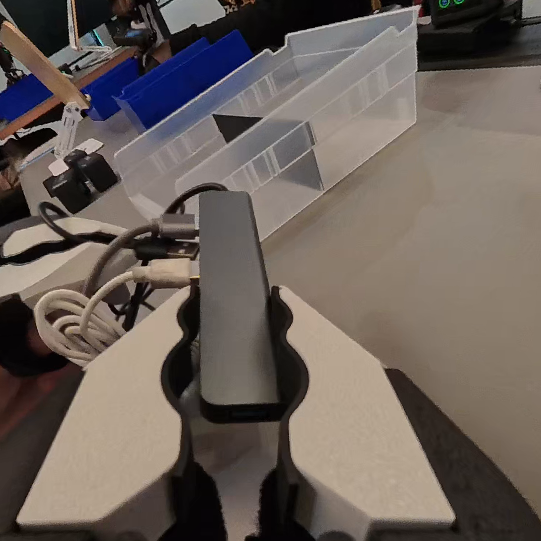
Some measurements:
<question>What depth would a depth sensor at the camera report for the USB hub @ (235, 306), in cm?</question>
<answer>About 14.7 cm from the camera.</answer>
<question>Can you tell how far the grey bench @ (511, 265) is from the camera, in cm?</question>
<answer>The grey bench @ (511, 265) sits about 27.5 cm away.</answer>
<question>Which is nearer in depth, the spot at pixel (472, 243) or the spot at pixel (309, 129)?</question>
<answer>The spot at pixel (472, 243) is nearer.</answer>
<question>Work out how far the spot at pixel (75, 389) is from the camera's viewpoint. Measure in cm.</question>
<answer>8.2 cm or so.</answer>
<question>Range to the spot at pixel (2, 186), in cm?</question>
<answer>199.4 cm or so.</answer>
<question>Estimate how far from the lens the spot at pixel (99, 446) is. Measure in cm.</question>
<answer>The spot at pixel (99, 446) sits about 6.8 cm away.</answer>
<question>distance camera the spot at pixel (437, 527)
Measure in cm.</question>
<answer>The depth is 5.9 cm.</answer>
